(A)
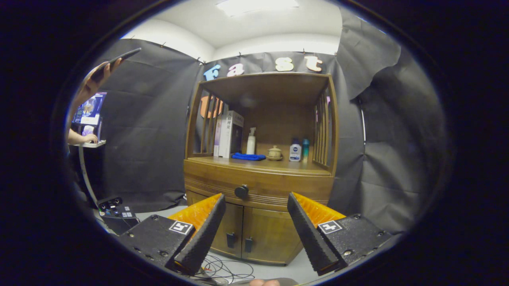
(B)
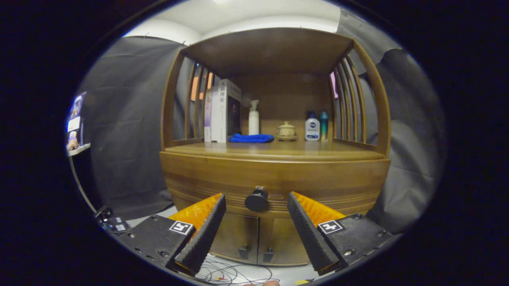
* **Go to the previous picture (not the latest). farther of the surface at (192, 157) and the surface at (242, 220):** surface at (192, 157)
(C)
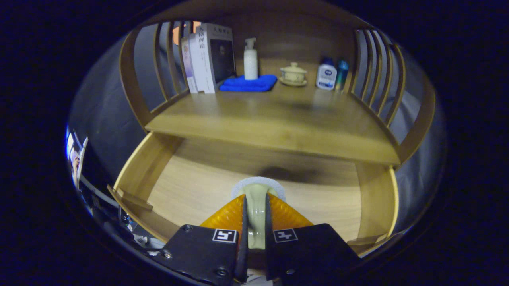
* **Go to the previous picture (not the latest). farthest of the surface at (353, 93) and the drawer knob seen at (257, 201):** surface at (353, 93)
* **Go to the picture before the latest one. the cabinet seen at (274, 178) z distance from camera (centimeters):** 20.7
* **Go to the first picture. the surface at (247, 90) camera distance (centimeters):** 56.0
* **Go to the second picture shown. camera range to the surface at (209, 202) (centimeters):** 11.8
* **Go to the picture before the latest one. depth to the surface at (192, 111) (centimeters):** 41.6
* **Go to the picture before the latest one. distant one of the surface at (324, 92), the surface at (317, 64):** surface at (324, 92)
